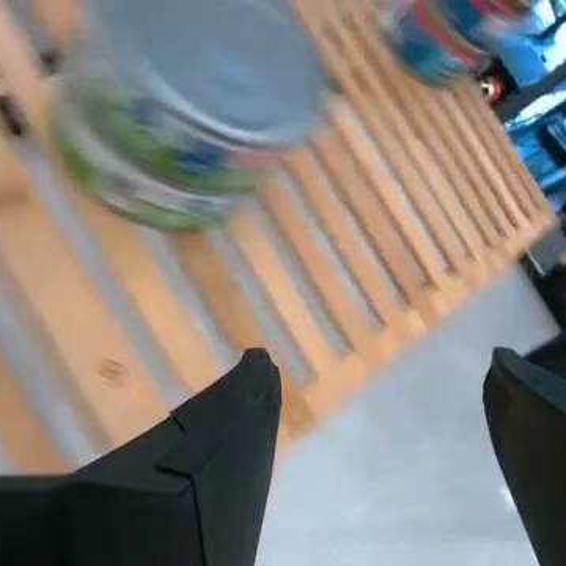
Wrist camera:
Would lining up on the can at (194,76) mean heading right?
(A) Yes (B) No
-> B
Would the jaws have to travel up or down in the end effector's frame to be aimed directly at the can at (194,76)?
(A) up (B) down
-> A
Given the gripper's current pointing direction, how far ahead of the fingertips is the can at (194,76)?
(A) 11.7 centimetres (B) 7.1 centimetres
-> B
